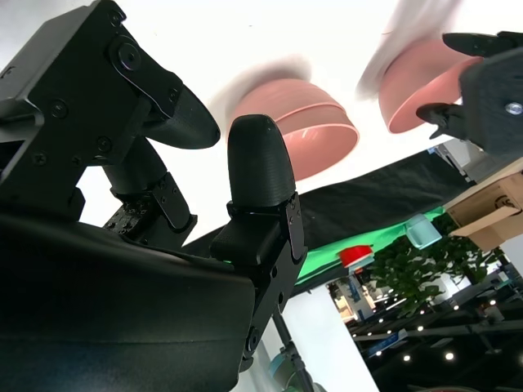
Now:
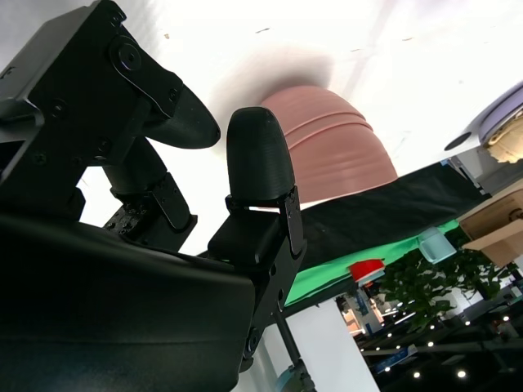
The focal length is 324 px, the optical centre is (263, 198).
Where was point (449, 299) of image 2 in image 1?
[438, 284]
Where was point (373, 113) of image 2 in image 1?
[358, 104]
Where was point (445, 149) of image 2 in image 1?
[430, 138]
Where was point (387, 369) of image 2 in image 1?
[378, 353]
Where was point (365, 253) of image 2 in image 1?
[354, 239]
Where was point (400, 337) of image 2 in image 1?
[391, 322]
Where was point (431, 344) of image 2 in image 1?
[420, 328]
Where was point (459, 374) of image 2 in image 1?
[447, 356]
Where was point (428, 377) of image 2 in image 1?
[417, 360]
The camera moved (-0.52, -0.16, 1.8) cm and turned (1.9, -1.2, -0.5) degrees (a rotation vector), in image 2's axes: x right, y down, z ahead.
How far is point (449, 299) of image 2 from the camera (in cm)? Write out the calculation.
Same point in image 1: (438, 284)
Lens distortion: small
With the camera's turn undone = (438, 284) rotated by (-1.9, 1.2, 0.5) degrees = (448, 298)
Disparity in x = 448 - 449 = -1 px, too small to triangulate
Depth ≈ 354.9 cm
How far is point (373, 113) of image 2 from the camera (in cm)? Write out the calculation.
Same point in image 1: (358, 104)
Lens distortion: small
With the camera's turn undone = (358, 104) rotated by (-1.9, 1.2, 0.5) degrees = (365, 116)
Disparity in x = 365 - 373 = -8 px, too small to triangulate
Depth ≈ 40.7 cm
